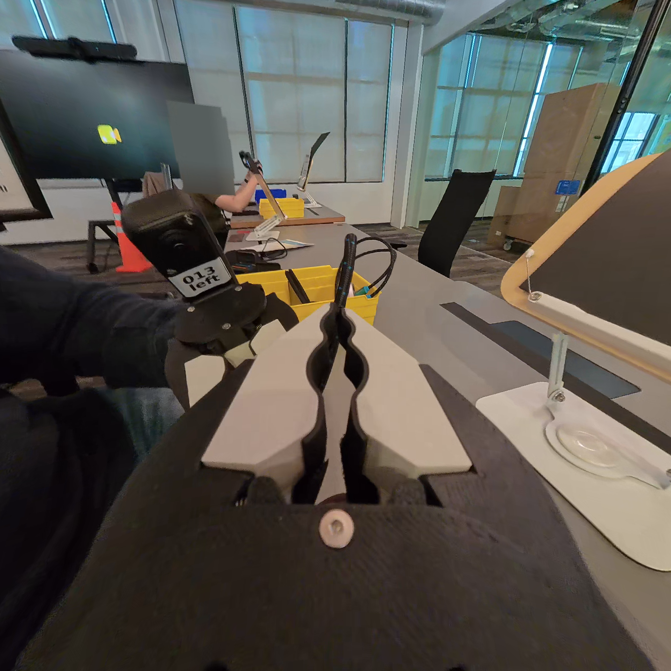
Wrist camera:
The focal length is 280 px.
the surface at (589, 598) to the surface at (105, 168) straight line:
4.13 m.
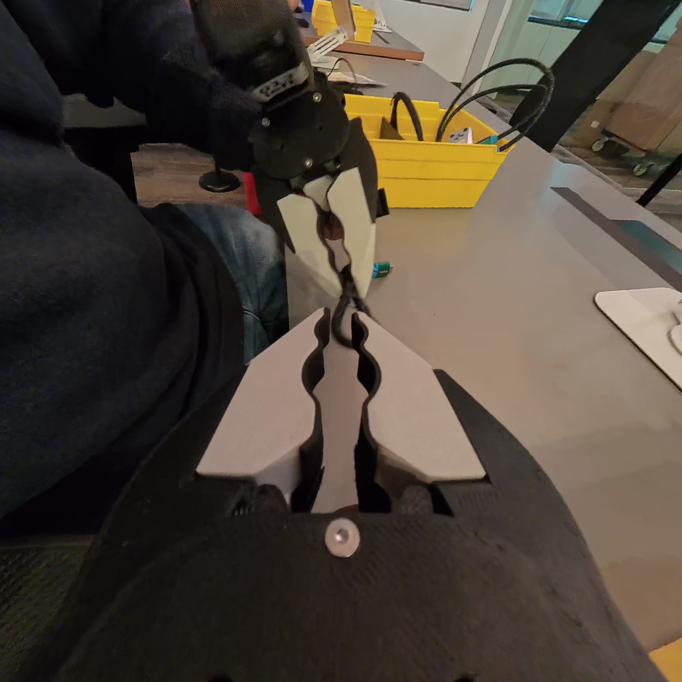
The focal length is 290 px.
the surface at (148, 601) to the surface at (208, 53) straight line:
0.20 m.
